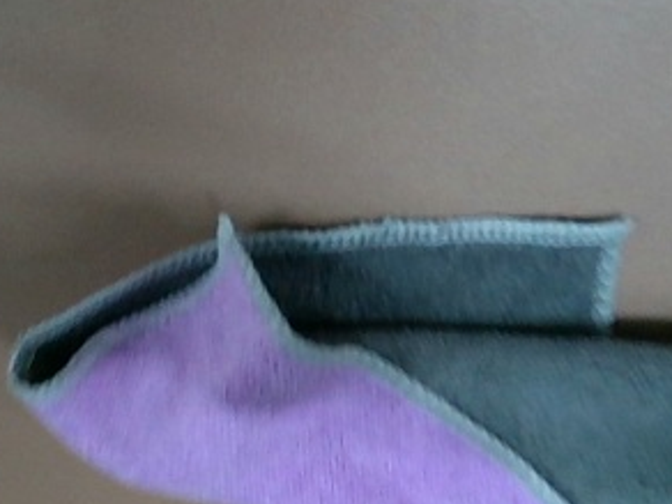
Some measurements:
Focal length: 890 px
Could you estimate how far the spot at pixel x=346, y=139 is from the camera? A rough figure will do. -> 21 centimetres
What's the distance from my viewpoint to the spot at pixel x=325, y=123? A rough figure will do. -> 21 centimetres
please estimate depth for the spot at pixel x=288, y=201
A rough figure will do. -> 22 centimetres
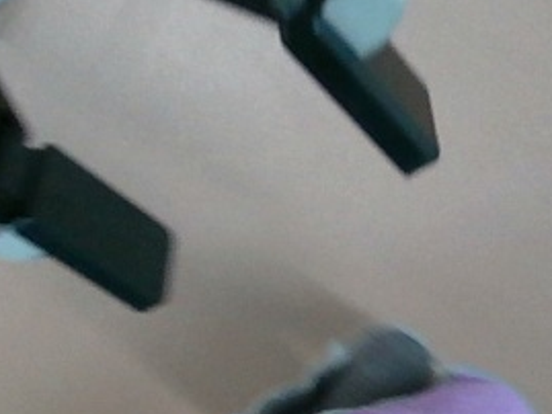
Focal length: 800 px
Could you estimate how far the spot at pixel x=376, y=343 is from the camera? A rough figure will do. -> 21 centimetres
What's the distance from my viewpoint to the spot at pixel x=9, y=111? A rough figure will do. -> 18 centimetres
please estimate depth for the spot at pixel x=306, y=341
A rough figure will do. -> 53 centimetres
